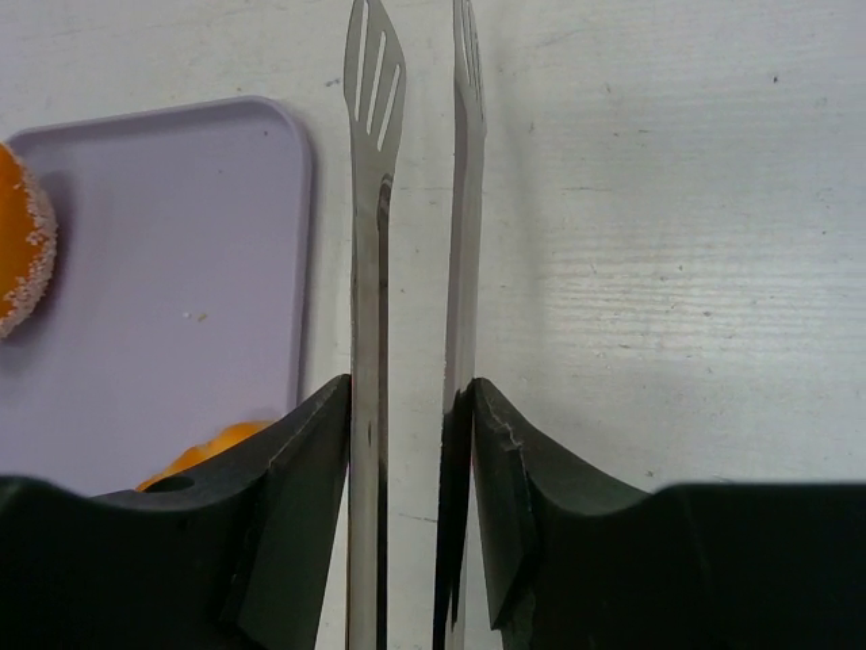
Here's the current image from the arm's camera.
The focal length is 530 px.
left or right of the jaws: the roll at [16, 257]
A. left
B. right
A
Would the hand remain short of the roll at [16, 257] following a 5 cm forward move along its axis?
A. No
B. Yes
B
